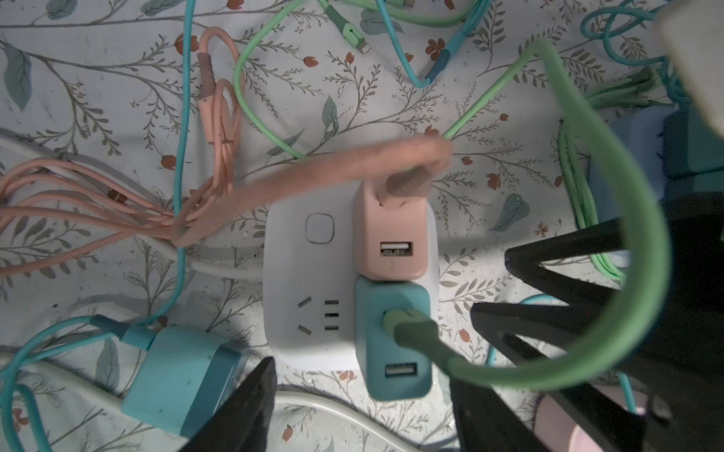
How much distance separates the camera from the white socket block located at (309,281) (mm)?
124mm.
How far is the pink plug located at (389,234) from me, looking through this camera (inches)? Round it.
4in.
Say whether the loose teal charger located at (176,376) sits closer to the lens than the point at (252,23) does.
Yes.
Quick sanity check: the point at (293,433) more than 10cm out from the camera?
Yes.
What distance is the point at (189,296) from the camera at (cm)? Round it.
16cm.
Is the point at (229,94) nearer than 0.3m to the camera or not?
Yes.
